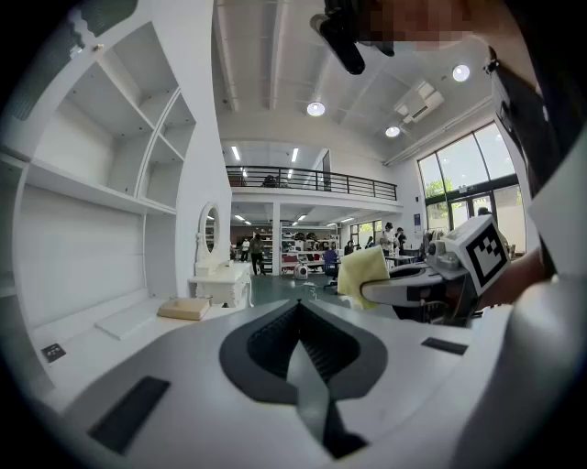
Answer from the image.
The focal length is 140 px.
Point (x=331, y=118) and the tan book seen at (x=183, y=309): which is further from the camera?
point (x=331, y=118)
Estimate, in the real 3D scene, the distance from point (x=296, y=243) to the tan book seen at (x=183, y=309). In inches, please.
168.3
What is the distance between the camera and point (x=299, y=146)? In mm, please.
5086
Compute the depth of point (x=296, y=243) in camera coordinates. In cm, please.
472.9
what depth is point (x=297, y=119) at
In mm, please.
4467
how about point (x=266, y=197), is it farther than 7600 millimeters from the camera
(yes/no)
No.
